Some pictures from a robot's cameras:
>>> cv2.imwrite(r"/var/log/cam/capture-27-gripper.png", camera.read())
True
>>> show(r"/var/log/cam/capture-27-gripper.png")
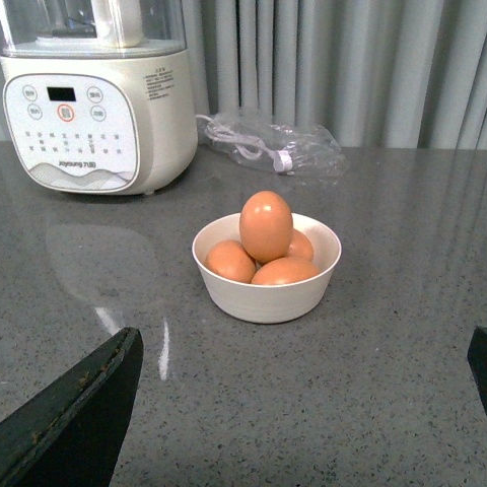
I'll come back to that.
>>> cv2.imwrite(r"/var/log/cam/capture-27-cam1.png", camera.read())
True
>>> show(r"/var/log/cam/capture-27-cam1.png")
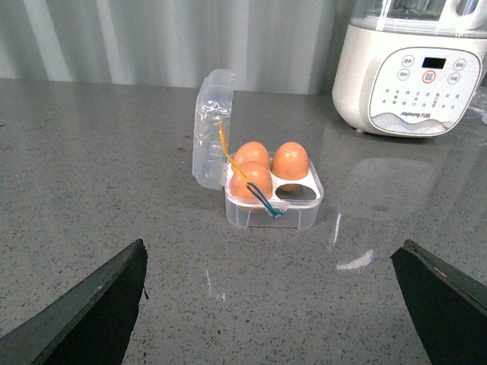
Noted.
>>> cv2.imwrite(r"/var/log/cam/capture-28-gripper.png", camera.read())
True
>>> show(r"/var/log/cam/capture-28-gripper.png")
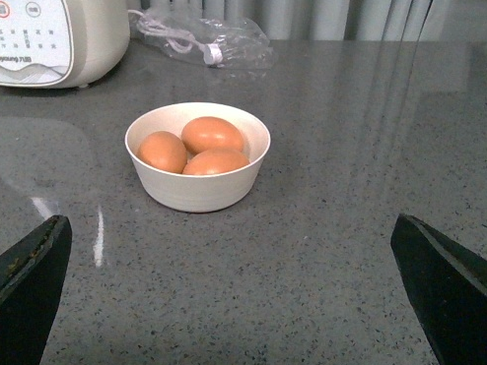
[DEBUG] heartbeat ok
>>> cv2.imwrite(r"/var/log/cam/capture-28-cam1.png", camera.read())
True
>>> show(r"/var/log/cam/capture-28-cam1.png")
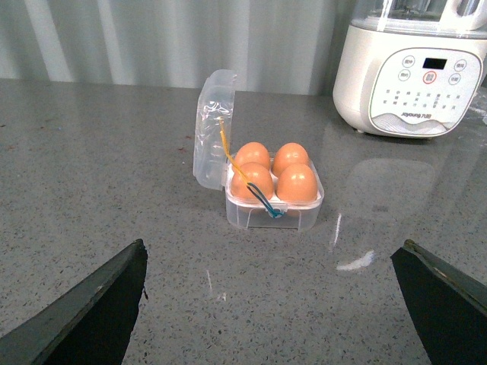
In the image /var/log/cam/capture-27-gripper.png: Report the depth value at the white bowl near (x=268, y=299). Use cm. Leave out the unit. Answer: 28.0
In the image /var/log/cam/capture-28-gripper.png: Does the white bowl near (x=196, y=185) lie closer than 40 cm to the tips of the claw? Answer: Yep.
